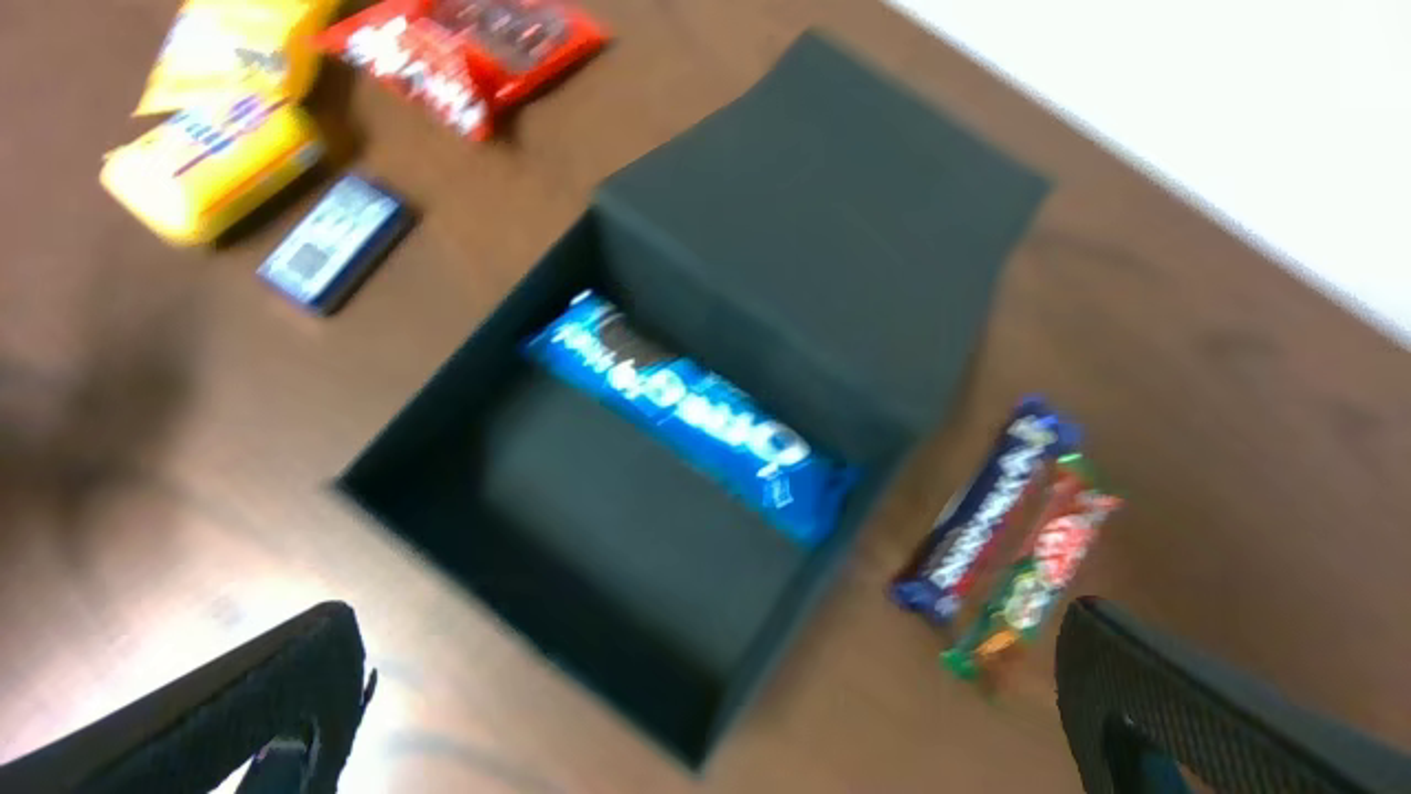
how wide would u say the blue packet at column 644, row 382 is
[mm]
44 millimetres
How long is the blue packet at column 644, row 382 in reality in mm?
174 millimetres
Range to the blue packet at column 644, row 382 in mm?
365 millimetres
